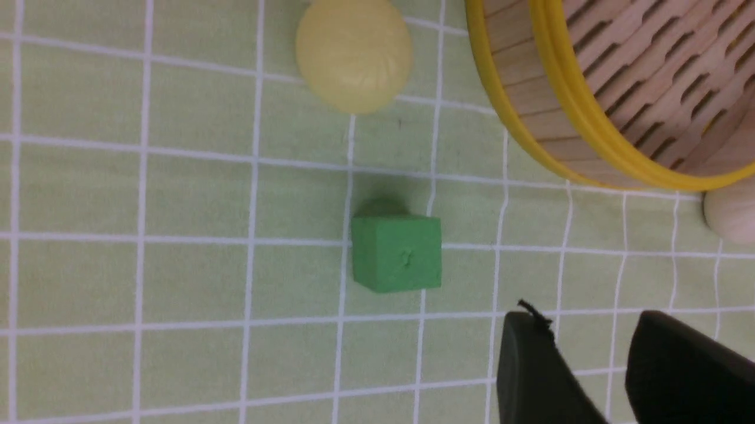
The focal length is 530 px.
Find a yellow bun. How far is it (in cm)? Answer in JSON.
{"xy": [355, 59], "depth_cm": 24.1}
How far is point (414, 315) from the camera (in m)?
0.30
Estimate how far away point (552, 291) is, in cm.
33.8
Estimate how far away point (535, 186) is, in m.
0.33
